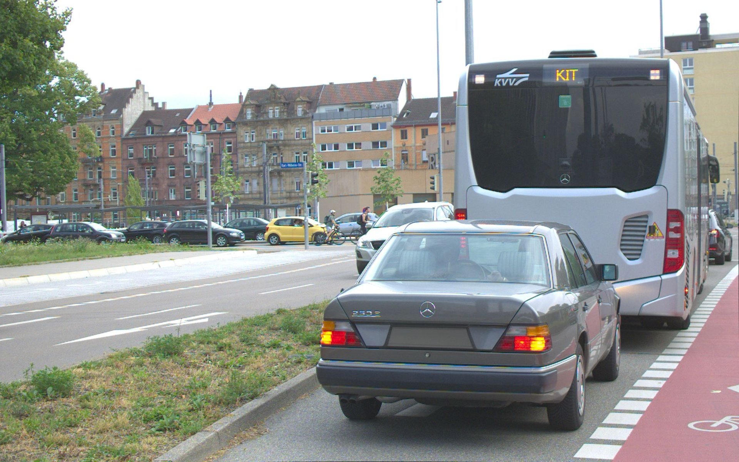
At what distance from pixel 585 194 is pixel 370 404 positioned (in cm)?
622

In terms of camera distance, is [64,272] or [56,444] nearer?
[56,444]

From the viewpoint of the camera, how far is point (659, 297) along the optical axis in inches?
550

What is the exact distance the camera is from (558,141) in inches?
561

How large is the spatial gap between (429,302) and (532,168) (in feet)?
20.6

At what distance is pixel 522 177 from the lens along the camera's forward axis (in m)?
14.4

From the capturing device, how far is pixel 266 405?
9.64 metres

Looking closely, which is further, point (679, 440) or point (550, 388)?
point (679, 440)

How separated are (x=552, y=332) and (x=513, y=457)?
819 millimetres

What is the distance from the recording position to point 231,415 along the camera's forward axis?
30.7 ft

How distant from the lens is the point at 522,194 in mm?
14303

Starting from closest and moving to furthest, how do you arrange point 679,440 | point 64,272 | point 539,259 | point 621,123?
point 679,440 < point 539,259 < point 621,123 < point 64,272

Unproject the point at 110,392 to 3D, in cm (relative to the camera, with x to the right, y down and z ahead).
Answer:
(-206, 133, 1059)

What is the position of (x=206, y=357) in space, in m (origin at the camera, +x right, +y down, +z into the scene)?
(-1.58, 1.29, 13.02)

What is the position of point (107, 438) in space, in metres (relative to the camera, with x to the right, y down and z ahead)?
(-1.66, 1.35, 8.47)

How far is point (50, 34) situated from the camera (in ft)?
137

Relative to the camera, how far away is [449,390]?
326 inches

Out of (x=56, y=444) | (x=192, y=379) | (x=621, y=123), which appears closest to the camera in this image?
(x=56, y=444)

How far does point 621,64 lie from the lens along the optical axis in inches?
556

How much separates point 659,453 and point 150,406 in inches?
147

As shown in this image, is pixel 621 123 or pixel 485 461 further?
pixel 621 123

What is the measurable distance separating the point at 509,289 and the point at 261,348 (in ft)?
18.8

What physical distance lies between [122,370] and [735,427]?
5470mm
